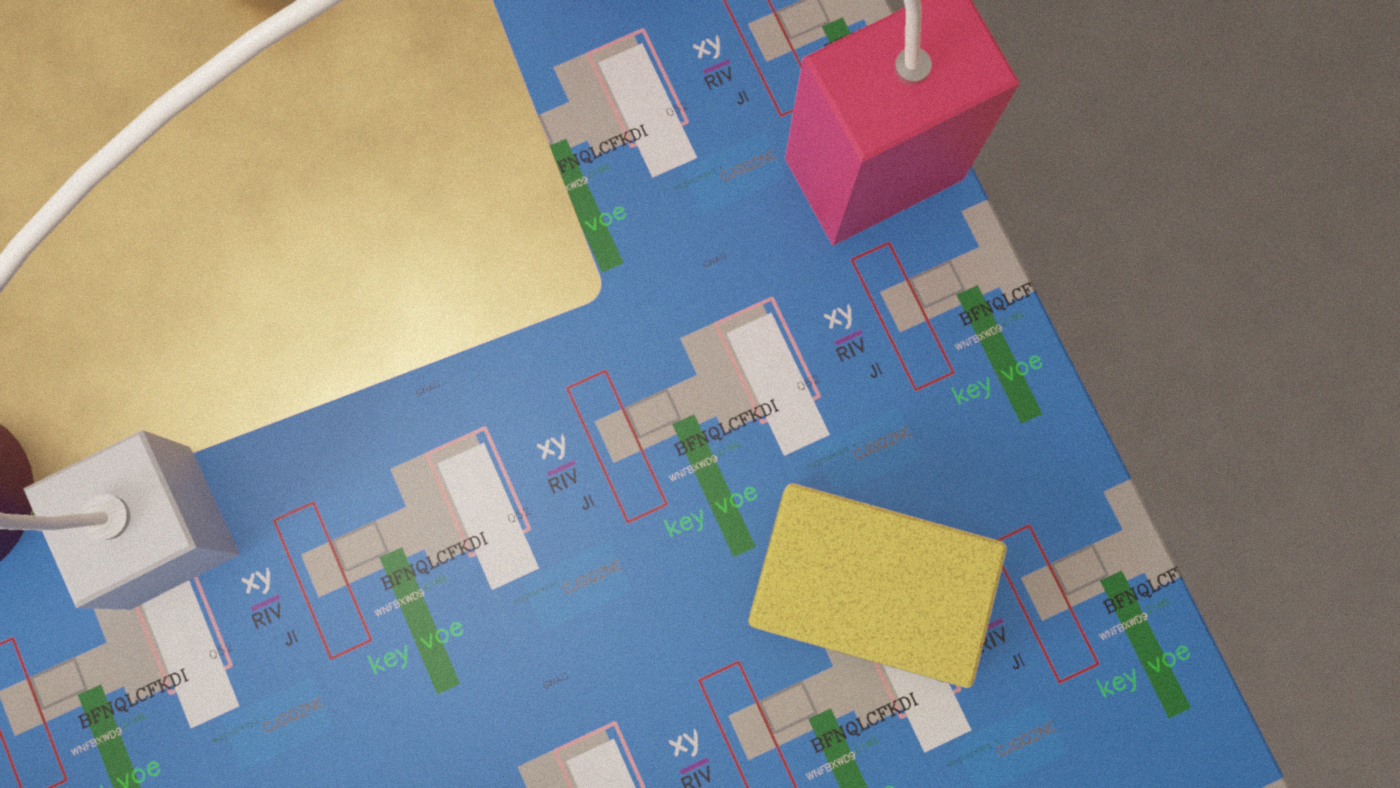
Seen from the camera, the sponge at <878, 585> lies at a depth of 696 mm.
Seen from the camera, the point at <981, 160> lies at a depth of 1700 mm.
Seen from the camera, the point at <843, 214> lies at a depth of 698 mm.
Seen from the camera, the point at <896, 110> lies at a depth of 621 mm.
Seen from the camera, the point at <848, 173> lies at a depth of 650 mm.
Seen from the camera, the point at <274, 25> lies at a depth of 383 mm.
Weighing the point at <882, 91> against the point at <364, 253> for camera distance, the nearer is the point at <882, 91>.
